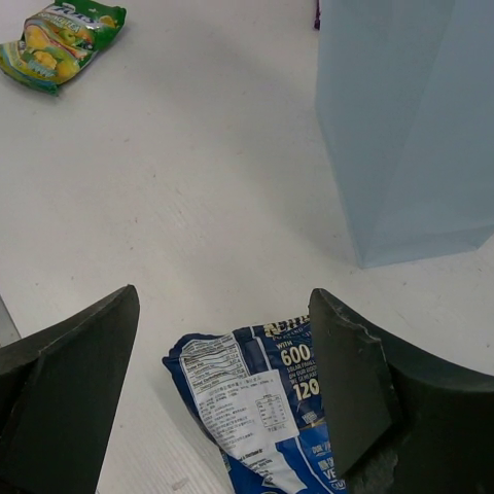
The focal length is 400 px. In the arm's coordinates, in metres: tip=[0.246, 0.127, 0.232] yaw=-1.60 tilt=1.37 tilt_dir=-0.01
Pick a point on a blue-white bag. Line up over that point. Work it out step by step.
Blue-white bag: pixel (260, 401)
Going straight down, the gripper lands at: (253, 380)
Offset right in the picture ≈ 0.005 m
Offset up in the picture ≈ -0.015 m
Picture right, in the arm's axes = (cos(yaw), sin(yaw)) = (cos(-1.60), sin(-1.60)) = (-0.029, -1.000)
Picture up, in the arm's axes = (-sin(yaw), cos(yaw)) = (1.000, -0.029)
Move = offset right × picture right + offset up × picture up = 0.005 × (-0.029, -1.000) + (-0.015) × (1.000, -0.029) = (-0.015, -0.005) m
Target = tip + move = (0.246, 0.127) + (-0.015, -0.005) = (0.231, 0.122) m
Distance to move = √((-0.015)² + (-0.005)²) = 0.016 m
Lined up before moving (within 0.02 m)? 0.016 < 0.02, so yes
